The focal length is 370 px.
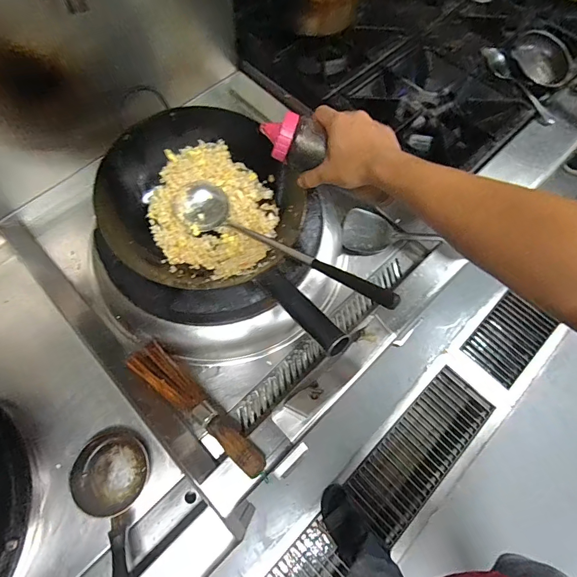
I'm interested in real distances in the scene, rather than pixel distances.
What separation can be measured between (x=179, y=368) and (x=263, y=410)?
0.500 ft

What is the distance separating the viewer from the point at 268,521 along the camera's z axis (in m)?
1.180

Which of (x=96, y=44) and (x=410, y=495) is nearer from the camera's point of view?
(x=96, y=44)

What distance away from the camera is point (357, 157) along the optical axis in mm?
406

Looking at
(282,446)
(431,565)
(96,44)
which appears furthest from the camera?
(431,565)

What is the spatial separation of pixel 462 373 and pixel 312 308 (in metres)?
1.115

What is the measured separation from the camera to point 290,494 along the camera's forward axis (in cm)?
122.6

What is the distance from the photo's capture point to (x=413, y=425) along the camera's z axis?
4.352ft

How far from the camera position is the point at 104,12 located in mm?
704

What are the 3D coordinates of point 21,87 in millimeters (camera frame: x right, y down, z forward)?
(-503, -378, 702)

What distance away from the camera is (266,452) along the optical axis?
550mm

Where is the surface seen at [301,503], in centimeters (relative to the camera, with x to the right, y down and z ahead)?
(4.2, 70.3, 122.2)

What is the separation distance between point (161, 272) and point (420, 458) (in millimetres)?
1121

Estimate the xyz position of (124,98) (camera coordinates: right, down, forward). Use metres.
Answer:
(-0.354, -0.411, 0.808)

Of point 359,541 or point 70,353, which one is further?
point 359,541

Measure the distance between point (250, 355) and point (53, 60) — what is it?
2.200 feet

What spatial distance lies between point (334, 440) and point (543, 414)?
782mm

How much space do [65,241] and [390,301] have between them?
632 millimetres

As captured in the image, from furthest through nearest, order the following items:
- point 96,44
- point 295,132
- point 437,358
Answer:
point 437,358 → point 96,44 → point 295,132

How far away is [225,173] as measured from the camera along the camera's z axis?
69.7 cm

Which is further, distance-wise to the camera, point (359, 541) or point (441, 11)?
point (359, 541)

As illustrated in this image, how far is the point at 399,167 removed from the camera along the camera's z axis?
0.377m

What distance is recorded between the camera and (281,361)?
0.653 metres
